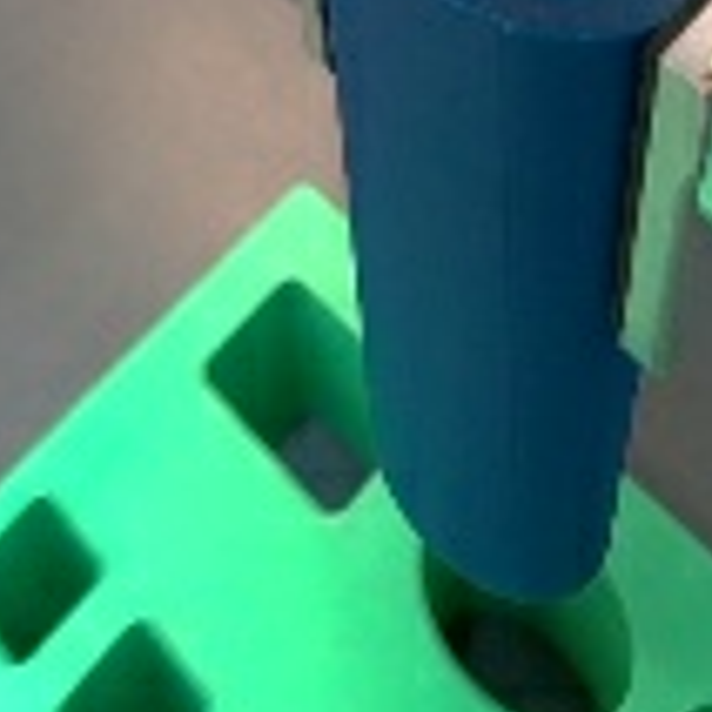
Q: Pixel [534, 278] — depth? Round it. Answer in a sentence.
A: In camera coordinates, pixel [534, 278] has a depth of 13 cm.
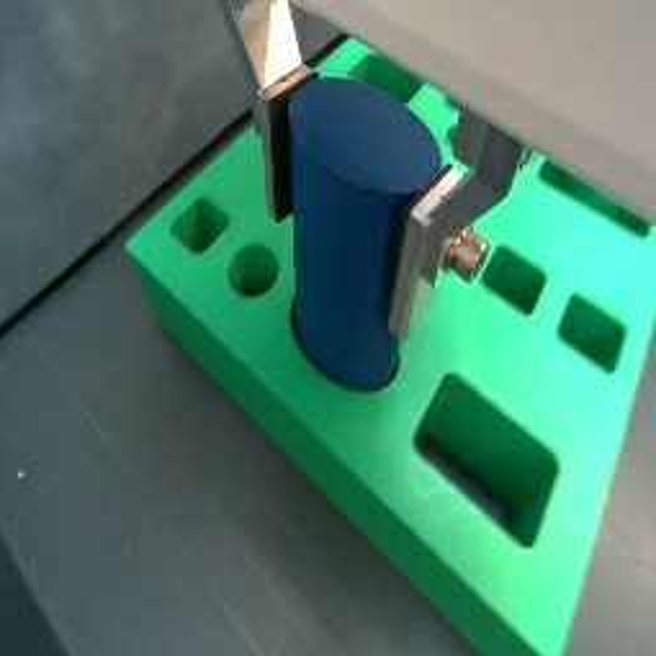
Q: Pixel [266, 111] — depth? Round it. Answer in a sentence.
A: In camera coordinates, pixel [266, 111] has a depth of 13 cm.
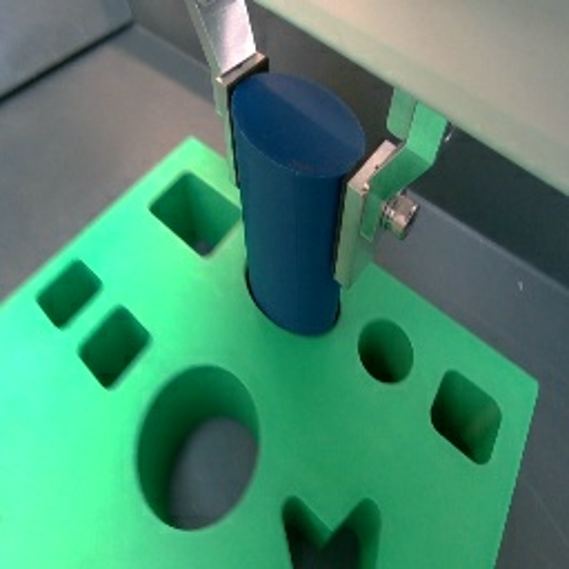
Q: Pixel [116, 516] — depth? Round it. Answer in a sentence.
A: In camera coordinates, pixel [116, 516] has a depth of 13 cm.
